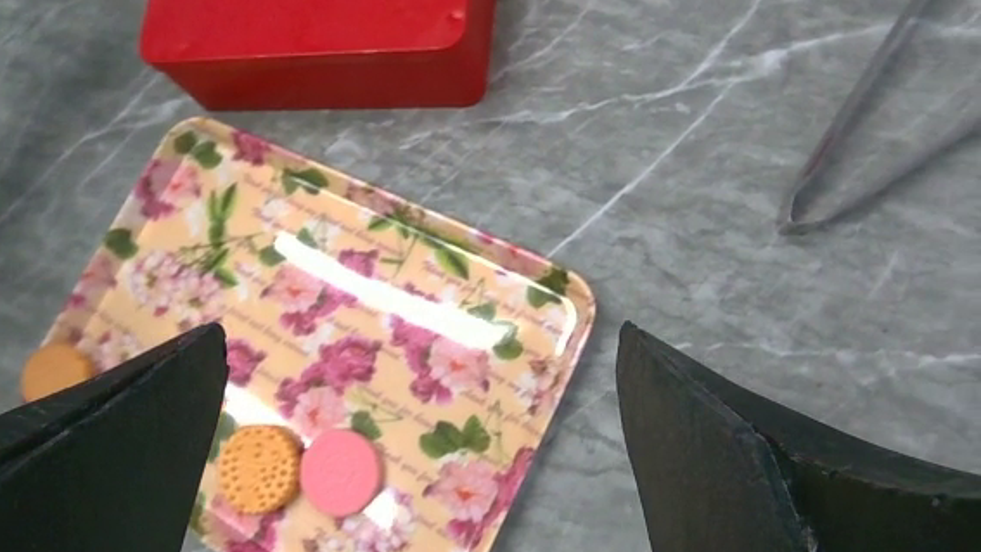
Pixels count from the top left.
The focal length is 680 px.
> Is the tray located at 376,315 on the left or right of the gripper as seen in the photo?
Left.
> Determine the left-right offset of the golden cookie located at 260,454 from the fingertips.
Left 3.6 in.
> What is the remaining forward travel for the fingers to reach the tray located at 376,315?
About 5.5 in.
> How far in front of the tool tip does the golden cookie located at 260,454 sit along the approach axis, ignoring sideways offset?
About 2.8 in.
